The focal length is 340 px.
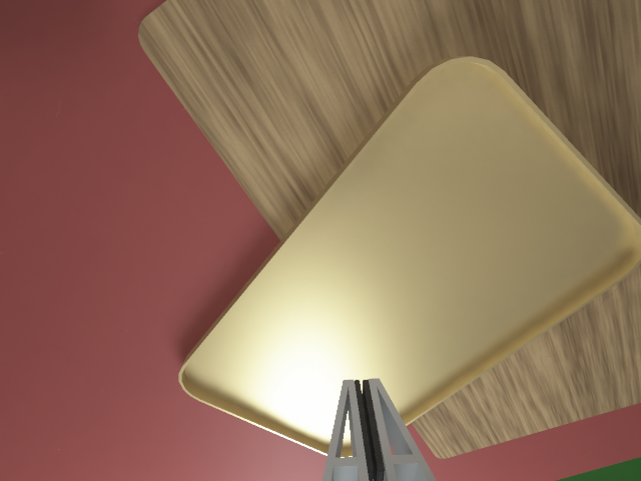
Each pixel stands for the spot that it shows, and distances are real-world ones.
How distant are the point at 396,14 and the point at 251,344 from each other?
23.6cm

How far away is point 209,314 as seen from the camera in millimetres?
257

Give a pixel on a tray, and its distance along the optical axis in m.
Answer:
[419, 261], 0.229 m

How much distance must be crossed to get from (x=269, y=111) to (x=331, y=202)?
6.3 cm

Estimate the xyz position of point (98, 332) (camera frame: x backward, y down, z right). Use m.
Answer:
(-0.266, 0.072, -0.174)

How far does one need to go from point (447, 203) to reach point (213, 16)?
0.162m

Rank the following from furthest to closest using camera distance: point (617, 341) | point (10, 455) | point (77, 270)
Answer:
point (10, 455) > point (617, 341) > point (77, 270)

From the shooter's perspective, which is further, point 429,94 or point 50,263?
point 50,263

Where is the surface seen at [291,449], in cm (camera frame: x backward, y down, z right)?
(-34.6, 21.4, -2.9)

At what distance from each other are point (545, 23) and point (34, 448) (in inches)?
21.32

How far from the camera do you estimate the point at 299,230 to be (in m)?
0.218

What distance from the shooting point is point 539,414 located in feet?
1.041

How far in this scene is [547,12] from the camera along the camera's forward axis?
16.3 centimetres

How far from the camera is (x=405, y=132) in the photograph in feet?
0.615

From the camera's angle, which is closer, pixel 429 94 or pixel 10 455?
pixel 429 94

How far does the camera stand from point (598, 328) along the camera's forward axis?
0.866ft

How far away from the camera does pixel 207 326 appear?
0.862ft

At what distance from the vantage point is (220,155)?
19.7 centimetres
